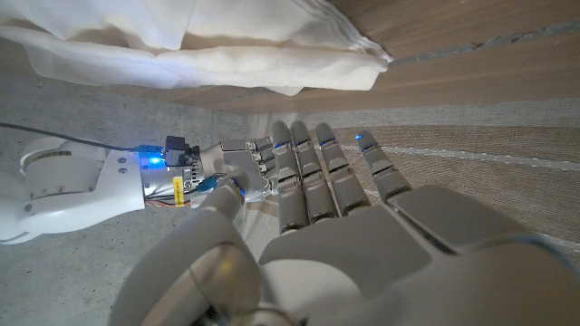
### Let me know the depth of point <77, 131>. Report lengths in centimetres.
63.0 cm

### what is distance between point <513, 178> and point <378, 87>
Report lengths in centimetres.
27.3 cm

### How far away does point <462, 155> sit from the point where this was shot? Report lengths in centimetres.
39.6 cm

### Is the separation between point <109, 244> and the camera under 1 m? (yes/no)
yes

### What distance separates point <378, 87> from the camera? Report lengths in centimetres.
34.5 cm

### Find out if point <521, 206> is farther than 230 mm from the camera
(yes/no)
yes

